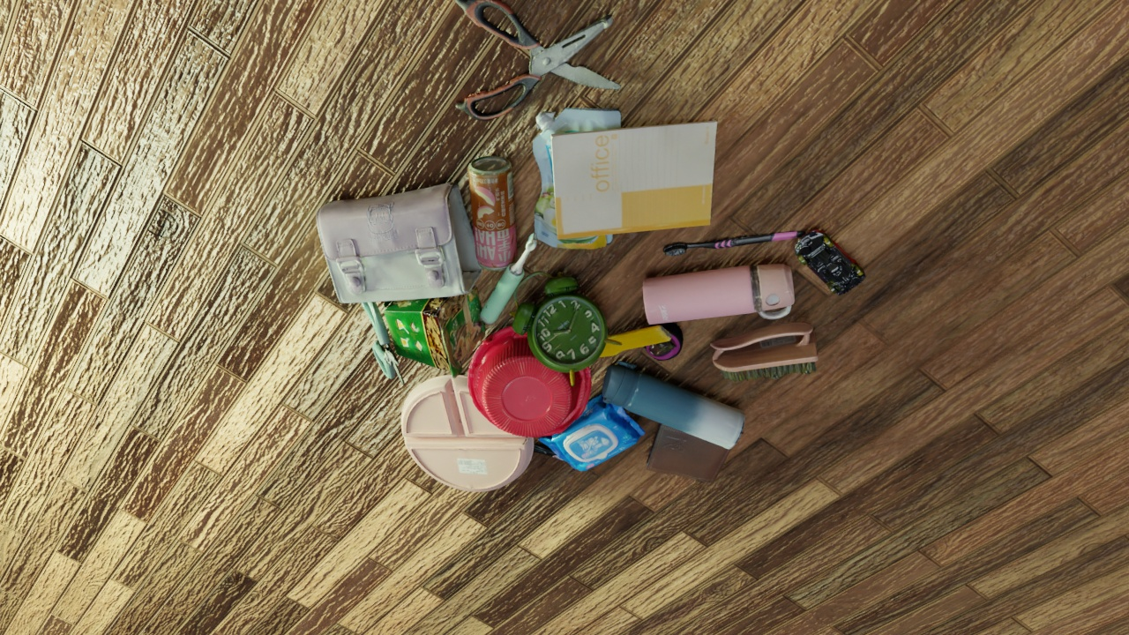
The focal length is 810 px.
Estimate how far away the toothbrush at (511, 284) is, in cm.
111.0
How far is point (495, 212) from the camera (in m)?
1.052
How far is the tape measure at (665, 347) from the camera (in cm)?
117.6
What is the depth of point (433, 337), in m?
1.123
